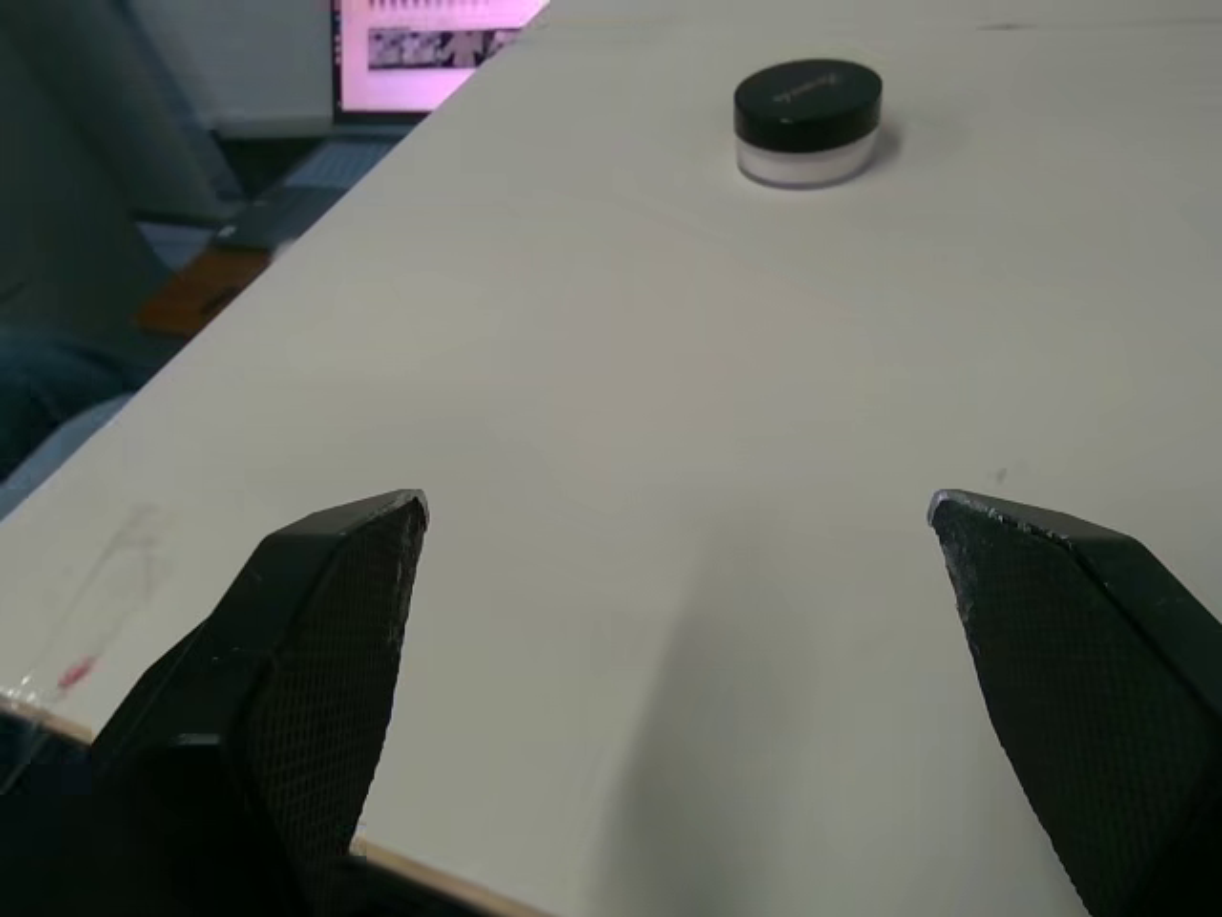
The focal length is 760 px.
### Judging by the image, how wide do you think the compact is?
5.1 cm

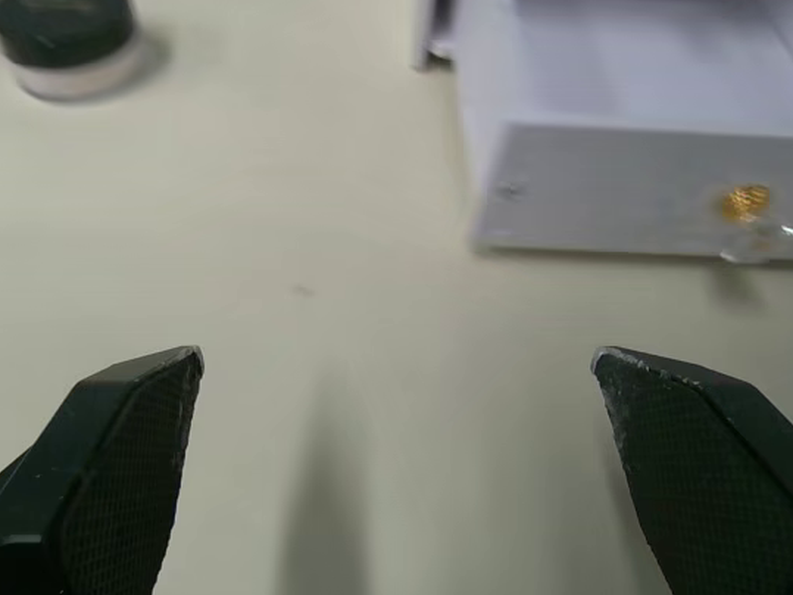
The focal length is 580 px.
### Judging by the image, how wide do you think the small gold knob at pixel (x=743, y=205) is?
1.3 cm

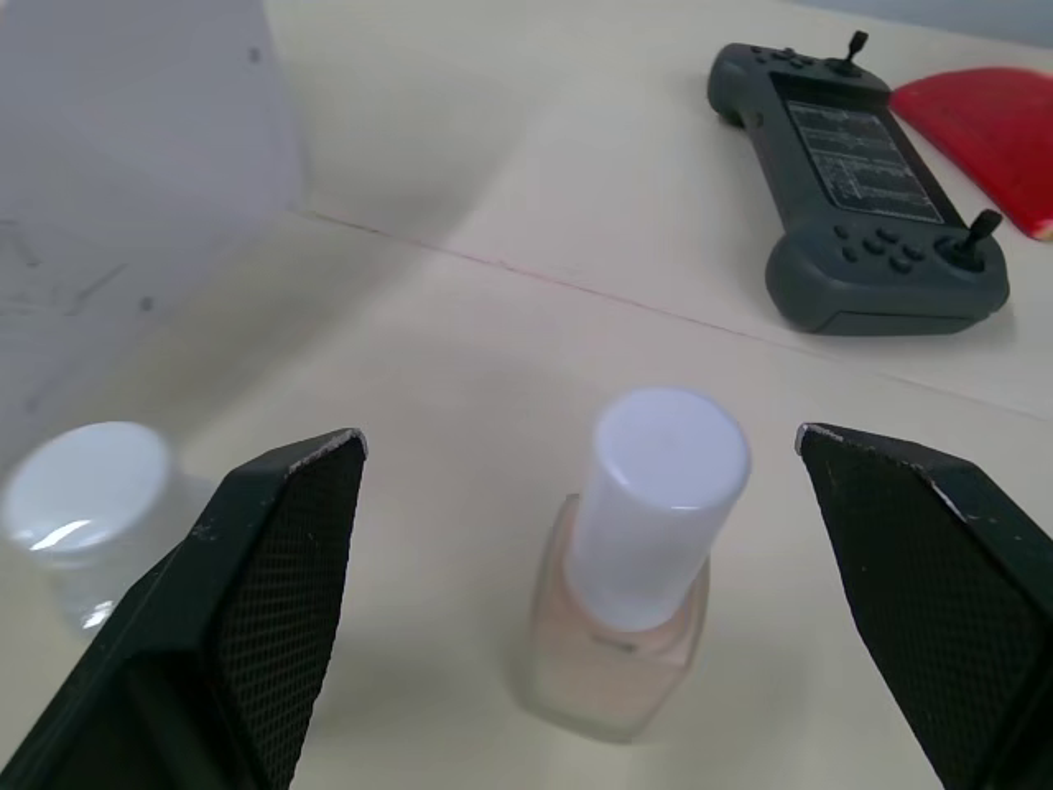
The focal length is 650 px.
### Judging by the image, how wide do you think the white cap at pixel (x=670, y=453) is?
2.0 cm

